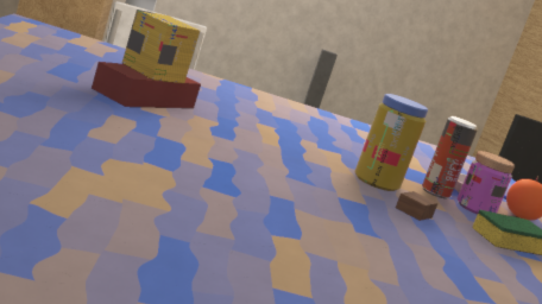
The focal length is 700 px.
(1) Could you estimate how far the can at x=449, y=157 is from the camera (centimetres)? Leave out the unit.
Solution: 114.4
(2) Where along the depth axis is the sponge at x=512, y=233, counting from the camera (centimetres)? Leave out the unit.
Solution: 99.4
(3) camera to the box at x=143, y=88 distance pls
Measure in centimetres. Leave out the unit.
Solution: 109.7
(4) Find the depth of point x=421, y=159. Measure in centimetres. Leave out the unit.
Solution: 142.0
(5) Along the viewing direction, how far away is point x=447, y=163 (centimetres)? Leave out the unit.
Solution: 114.7
